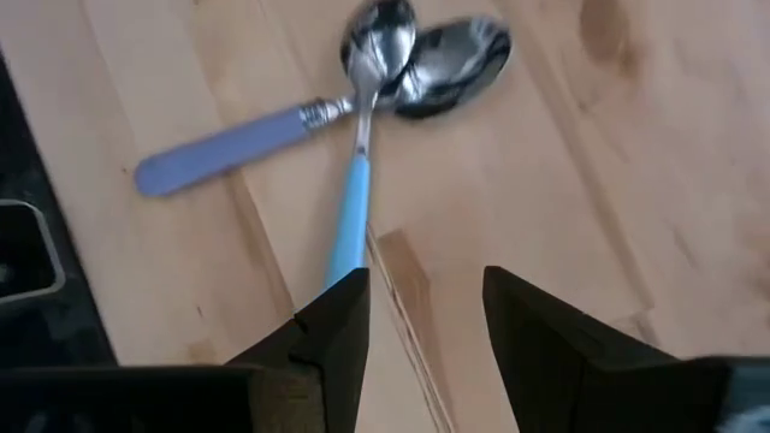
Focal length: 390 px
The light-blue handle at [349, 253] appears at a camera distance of 15.1 cm.
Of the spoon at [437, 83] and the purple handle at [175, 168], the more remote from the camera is the purple handle.
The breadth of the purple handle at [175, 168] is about 1.5 cm.
